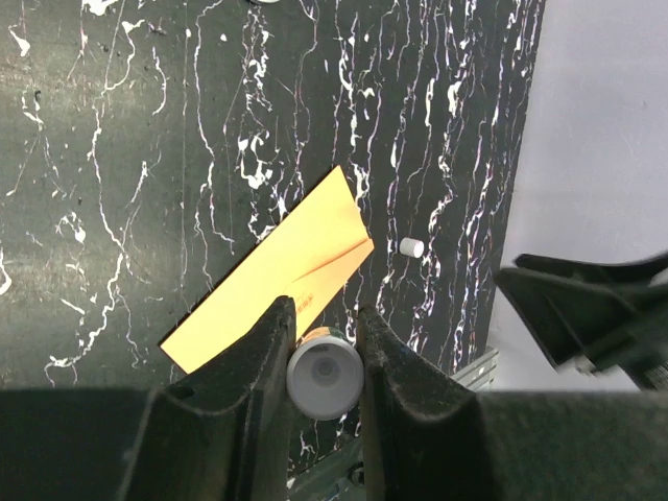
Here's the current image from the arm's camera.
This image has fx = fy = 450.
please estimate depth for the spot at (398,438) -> I'd estimate 63 mm.
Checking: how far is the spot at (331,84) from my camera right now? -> The spot at (331,84) sits about 393 mm away.
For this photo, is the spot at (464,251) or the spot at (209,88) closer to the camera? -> The spot at (209,88) is nearer.
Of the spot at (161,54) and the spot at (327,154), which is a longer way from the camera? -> The spot at (327,154), I'd say.
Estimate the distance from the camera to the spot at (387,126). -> 464 mm from the camera.
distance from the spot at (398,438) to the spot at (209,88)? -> About 299 mm apart.
